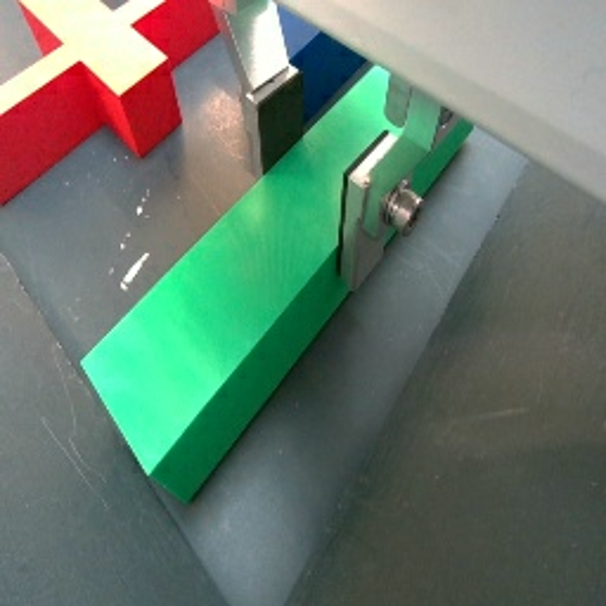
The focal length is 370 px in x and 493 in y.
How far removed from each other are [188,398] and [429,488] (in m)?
0.077

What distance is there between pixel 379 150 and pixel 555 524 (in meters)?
0.089

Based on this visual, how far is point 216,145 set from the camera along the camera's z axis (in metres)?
0.204

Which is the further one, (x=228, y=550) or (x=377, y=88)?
(x=377, y=88)

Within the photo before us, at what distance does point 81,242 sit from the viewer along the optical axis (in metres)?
0.178

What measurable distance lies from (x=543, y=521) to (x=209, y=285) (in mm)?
110

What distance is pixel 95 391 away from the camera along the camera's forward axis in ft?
0.454

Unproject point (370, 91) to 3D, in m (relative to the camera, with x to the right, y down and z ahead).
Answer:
(0.035, -0.075, 0.173)

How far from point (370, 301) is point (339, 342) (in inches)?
0.83

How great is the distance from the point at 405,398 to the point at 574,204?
0.290 feet

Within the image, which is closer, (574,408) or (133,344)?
(574,408)

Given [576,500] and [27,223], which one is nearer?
[576,500]

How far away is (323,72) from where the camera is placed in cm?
20.0

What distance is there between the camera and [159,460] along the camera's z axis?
0.111 m

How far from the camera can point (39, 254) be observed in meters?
0.175

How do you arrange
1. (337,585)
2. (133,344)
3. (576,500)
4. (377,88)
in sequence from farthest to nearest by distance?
1. (377,88)
2. (133,344)
3. (337,585)
4. (576,500)

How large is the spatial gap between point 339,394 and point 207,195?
4.02 inches

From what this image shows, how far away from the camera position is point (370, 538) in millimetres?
109

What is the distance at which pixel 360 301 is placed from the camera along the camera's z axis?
0.167 m

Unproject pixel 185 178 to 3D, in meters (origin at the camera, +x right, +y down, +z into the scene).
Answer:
(-0.058, -0.049, 0.194)

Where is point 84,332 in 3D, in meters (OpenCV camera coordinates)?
(-0.092, 0.010, 0.160)

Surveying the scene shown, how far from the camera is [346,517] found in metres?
0.121

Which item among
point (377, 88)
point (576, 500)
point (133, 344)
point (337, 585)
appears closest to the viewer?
point (576, 500)
